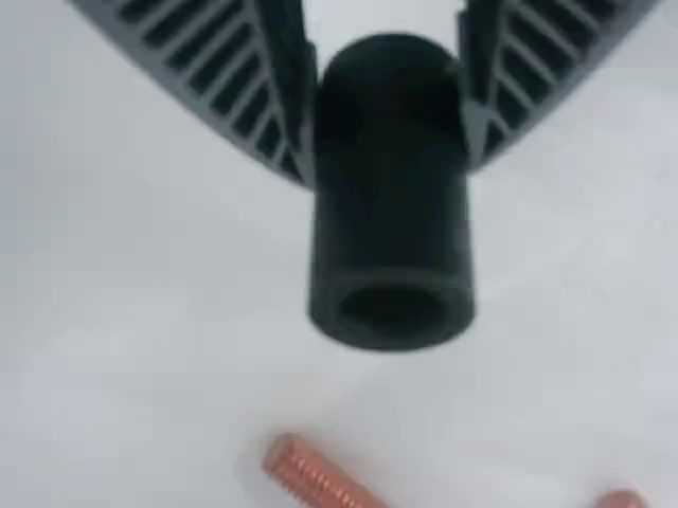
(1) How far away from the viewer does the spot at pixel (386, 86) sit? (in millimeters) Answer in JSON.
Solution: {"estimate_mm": 99}
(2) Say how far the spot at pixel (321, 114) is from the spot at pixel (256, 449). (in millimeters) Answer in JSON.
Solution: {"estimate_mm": 141}
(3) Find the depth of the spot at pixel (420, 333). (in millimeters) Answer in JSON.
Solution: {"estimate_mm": 102}
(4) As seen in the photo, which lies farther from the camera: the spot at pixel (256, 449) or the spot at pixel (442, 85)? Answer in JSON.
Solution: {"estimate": "spot at pixel (256, 449)"}
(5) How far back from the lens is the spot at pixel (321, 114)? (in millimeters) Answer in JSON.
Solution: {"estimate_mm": 102}
